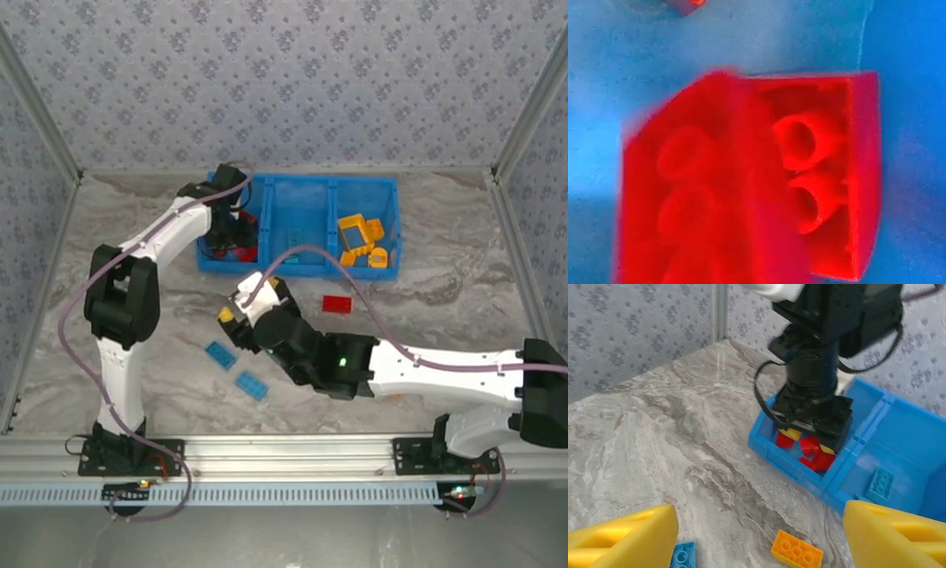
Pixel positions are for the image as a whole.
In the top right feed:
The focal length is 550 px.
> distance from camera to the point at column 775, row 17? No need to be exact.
Around 0.16 m.
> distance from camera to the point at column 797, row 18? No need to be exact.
Around 0.16 m.
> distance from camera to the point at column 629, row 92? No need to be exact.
Around 0.15 m.
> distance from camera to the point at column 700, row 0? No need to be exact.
Around 0.12 m.
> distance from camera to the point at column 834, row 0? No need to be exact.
Around 0.16 m.
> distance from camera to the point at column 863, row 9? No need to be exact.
Around 0.16 m.
